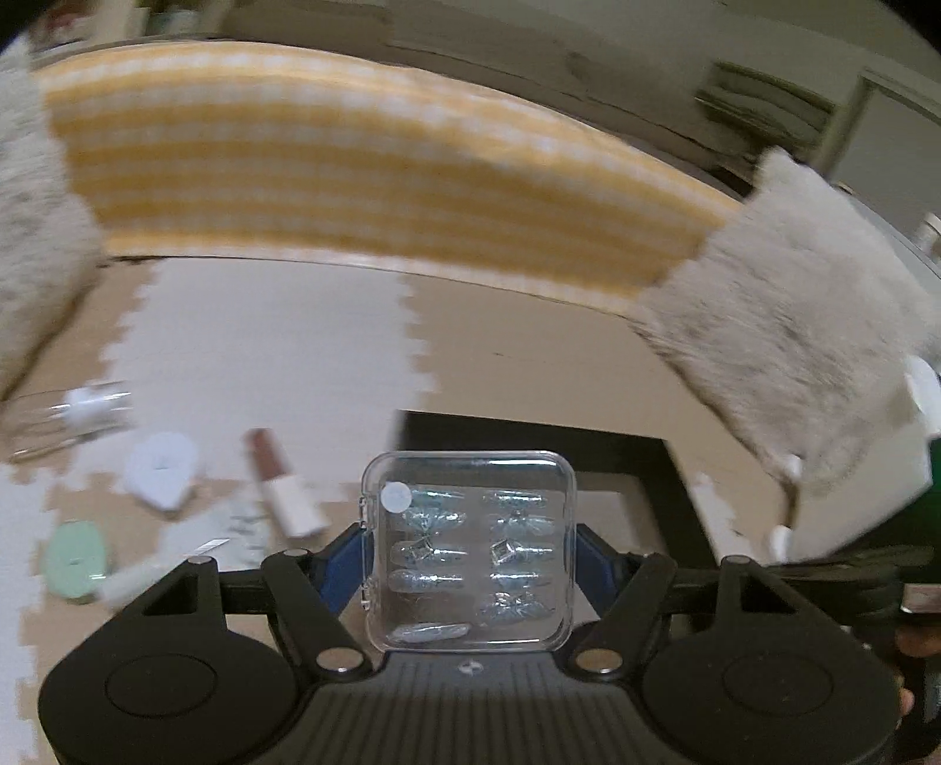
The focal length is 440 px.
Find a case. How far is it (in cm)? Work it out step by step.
Pixel: (469, 564)
Endpoints: (371, 551), (573, 551)
Apparent span = 573 - 371 = 202 px
Actual span ≈ 6.4 cm
Depth = focal length · actual span / apparent span = 440 · 6.4 / 202 = 13.9 cm
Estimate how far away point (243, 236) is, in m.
0.397
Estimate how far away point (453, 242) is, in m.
0.459
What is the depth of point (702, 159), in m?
1.405
